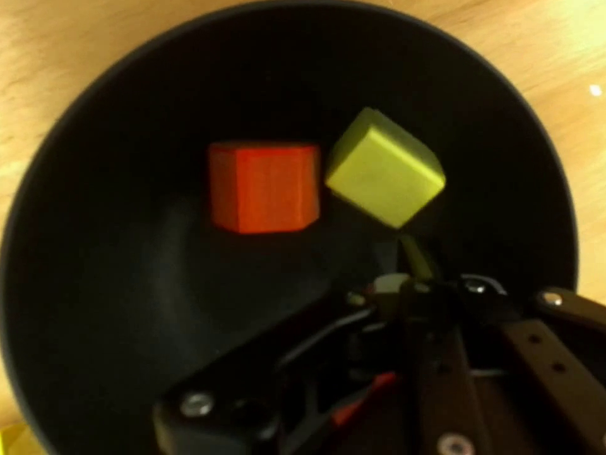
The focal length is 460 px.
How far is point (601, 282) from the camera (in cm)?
23.8
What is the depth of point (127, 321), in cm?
16.4
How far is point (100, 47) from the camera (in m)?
0.17
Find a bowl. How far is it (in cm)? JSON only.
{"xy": [137, 289], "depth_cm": 17.0}
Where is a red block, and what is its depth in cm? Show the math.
Pixel: (264, 174)
Endpoints: (210, 188), (318, 188)
Size in pixels = 318 - 210 = 108 px
Actual size ≈ 3.6 cm
Distance = focal length × actual size / size in pixels = 460 × 3.6 / 108 = 15.3 cm
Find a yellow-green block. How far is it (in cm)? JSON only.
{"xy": [384, 177], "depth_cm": 15.8}
